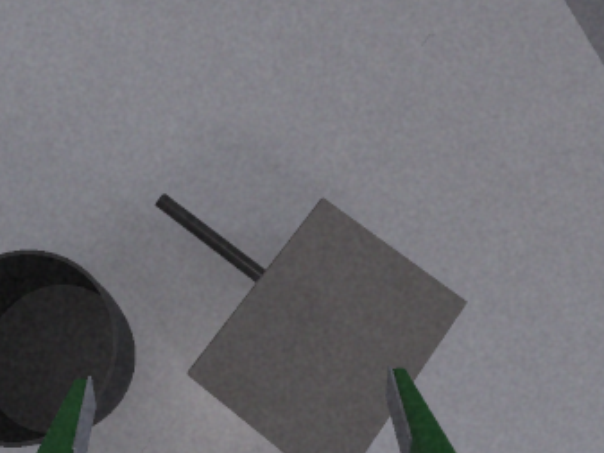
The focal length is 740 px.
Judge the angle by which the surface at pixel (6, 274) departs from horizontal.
89 degrees
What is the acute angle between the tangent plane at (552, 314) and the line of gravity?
90 degrees
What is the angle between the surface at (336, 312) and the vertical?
90 degrees
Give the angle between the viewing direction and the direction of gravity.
15 degrees
